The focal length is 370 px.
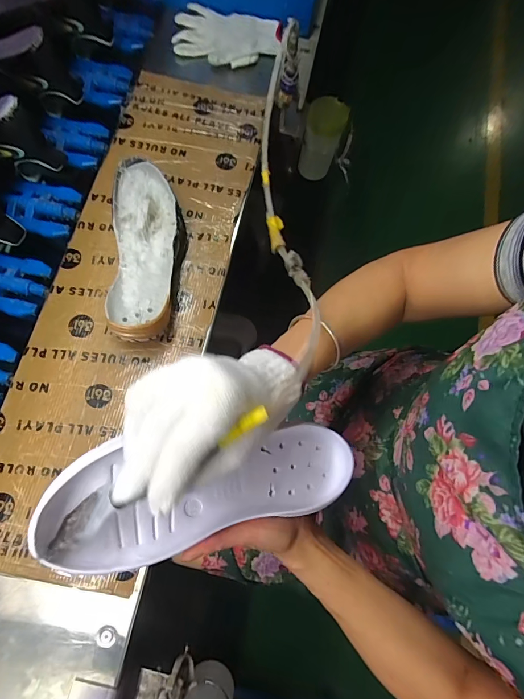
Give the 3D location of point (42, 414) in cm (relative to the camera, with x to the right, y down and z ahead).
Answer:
(-28.2, 8.4, 44.9)

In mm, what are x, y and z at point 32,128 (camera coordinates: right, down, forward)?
(-338, -320, 543)

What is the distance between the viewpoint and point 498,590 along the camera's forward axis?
0.695 ft

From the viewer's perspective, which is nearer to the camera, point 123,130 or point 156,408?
point 156,408

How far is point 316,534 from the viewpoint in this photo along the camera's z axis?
1.167 feet

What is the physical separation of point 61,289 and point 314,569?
0.476m

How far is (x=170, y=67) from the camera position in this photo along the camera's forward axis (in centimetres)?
72.1

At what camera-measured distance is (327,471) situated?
362mm

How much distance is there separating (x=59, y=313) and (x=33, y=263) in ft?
0.431

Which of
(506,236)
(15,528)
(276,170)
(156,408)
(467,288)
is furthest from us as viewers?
(276,170)

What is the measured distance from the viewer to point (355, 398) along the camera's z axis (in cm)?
51.4

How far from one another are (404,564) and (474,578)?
208mm

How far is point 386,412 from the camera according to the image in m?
0.456

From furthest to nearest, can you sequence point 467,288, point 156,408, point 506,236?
point 467,288 → point 506,236 → point 156,408

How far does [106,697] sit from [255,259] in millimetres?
1047

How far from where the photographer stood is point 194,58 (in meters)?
0.694

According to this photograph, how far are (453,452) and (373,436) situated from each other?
192mm

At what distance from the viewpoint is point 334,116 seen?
0.729 metres

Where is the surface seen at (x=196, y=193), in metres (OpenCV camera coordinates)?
(-0.105, -0.238, 0.587)

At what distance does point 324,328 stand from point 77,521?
0.824 feet

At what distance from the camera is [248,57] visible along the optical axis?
2.240 feet

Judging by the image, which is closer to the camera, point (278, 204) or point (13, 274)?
point (13, 274)
